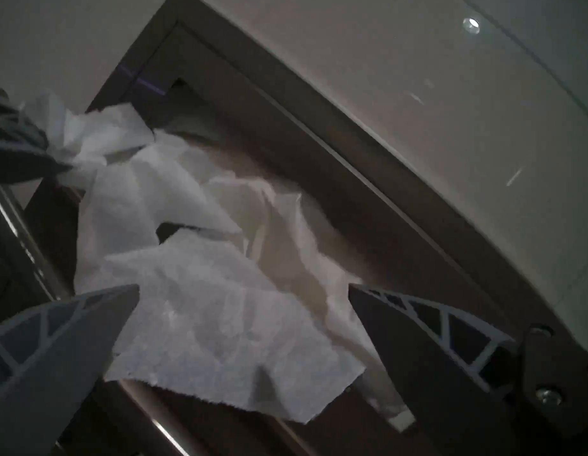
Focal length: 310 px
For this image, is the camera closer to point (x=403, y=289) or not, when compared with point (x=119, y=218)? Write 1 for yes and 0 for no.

0

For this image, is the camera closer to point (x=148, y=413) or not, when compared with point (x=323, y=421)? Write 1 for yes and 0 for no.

1

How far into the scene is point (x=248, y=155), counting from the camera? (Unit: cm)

23.9

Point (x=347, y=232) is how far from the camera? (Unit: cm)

21.7

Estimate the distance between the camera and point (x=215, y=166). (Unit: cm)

23.6

